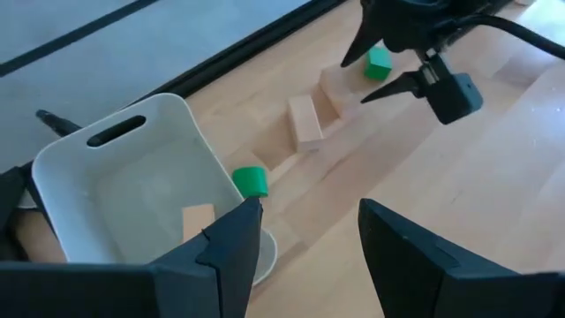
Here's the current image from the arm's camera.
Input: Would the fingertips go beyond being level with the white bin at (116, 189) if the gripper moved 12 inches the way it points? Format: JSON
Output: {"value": true}
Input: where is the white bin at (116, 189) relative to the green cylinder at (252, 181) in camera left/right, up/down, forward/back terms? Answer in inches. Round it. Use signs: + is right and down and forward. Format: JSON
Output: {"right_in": -6, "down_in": 0, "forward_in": 0}
